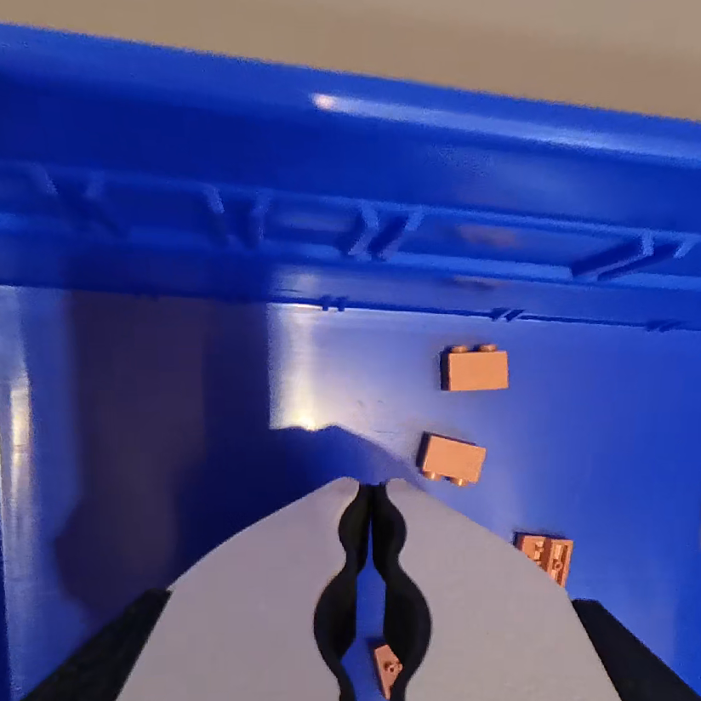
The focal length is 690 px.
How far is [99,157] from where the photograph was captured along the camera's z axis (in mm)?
102

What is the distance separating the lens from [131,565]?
175 millimetres

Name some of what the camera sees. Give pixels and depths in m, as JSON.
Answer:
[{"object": "blue plastic bin", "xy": [442, 138], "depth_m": 0.091}]

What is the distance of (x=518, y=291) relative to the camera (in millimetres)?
162

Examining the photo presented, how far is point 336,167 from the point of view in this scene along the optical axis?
101mm

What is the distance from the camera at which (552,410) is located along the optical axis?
0.194 metres

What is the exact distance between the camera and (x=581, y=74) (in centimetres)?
20.3

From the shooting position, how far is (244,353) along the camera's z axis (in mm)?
183
